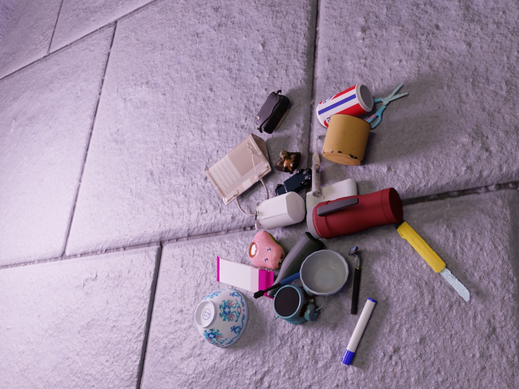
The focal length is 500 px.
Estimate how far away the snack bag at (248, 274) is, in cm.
122.3
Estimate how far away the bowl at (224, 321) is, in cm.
120.6
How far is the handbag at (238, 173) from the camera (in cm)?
132.0
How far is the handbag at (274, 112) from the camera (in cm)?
135.0
